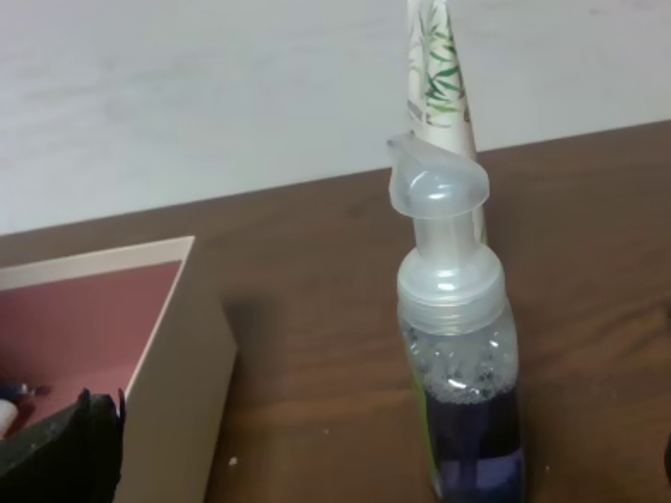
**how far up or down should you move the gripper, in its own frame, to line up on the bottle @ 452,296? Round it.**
3 cm down

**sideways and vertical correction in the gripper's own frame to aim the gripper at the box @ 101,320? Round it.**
19 cm left, then 12 cm down

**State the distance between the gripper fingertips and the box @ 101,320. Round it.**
roughly 31 cm

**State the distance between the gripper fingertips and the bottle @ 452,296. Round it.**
roughly 10 cm

